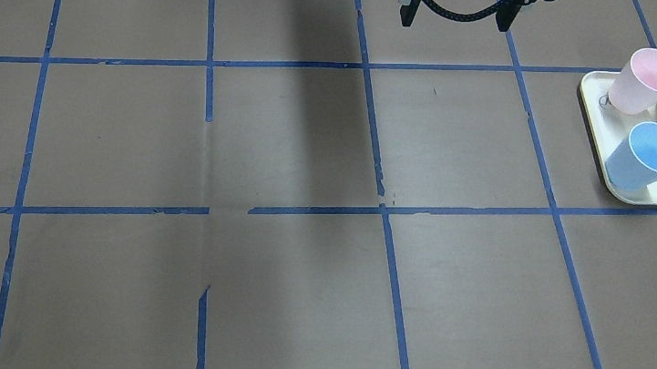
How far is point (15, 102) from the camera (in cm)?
91.7
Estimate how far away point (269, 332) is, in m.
0.778
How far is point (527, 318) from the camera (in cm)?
80.1
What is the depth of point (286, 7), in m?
1.032
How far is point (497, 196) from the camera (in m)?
0.879
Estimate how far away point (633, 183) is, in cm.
86.5
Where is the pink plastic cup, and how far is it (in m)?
(649, 74), 0.943 m
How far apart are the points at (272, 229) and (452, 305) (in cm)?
24.6
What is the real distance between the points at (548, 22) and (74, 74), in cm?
75.9
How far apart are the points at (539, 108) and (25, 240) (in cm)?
75.4
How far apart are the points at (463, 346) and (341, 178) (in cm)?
26.1
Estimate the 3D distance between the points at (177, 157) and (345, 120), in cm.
25.2
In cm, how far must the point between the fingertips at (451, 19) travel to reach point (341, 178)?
34.1
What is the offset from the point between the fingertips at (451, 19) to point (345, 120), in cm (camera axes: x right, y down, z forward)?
-5.4, 9.8, 33.4
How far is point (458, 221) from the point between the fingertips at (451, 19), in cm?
36.3
